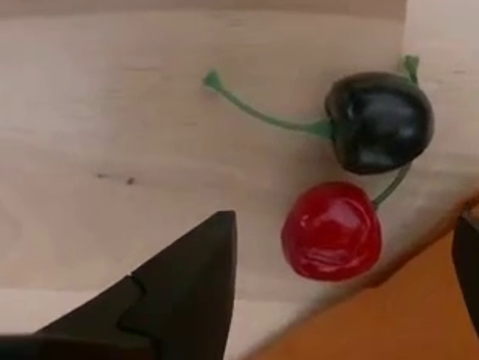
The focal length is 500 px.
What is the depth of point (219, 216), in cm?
10.3
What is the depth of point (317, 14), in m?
0.127
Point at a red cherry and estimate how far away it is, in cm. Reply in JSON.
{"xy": [332, 230], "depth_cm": 12.1}
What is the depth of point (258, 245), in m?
0.142
